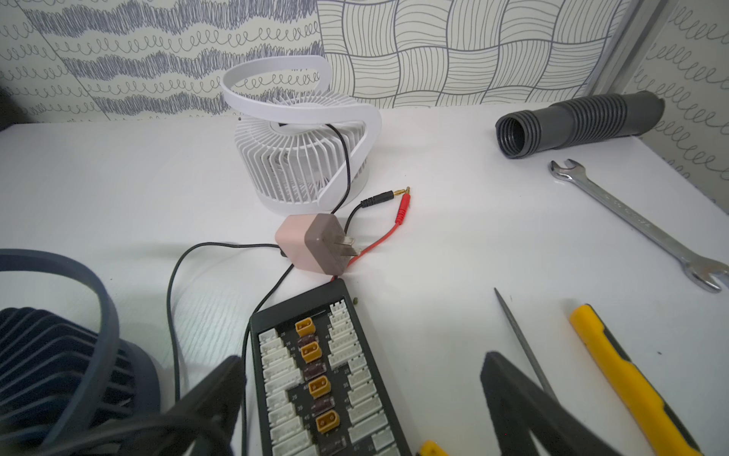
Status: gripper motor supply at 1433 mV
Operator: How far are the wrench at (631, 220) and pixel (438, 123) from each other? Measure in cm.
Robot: about 24.9 centimetres
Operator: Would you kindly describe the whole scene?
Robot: A white work surface holds a white fan, part of a dark blue fan, a pink power adapter with cables and a black board with rows of white and yellow connectors. On the right are a ribbed grey hose, an open-ended wrench, a thin metal rod and a yellow and black object. Panels with line-drawn patterns stand behind the table.
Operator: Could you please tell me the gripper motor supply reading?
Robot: 1433 mV
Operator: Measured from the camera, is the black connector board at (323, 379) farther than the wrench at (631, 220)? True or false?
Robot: false
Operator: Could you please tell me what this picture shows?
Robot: It shows a white tabletop holding small fans, a pink plug adapter, a black connector board, cables, a ribbed hose and some tools.
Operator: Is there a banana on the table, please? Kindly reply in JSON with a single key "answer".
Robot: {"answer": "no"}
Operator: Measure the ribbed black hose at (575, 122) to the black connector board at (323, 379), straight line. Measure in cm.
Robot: about 33.7 centimetres
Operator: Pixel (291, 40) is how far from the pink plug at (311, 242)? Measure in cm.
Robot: about 35.8 centimetres
